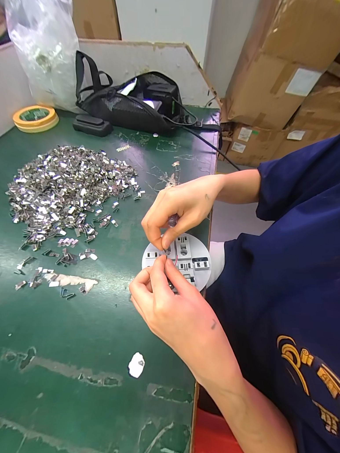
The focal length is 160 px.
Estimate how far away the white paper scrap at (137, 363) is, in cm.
19.2
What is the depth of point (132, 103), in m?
0.402
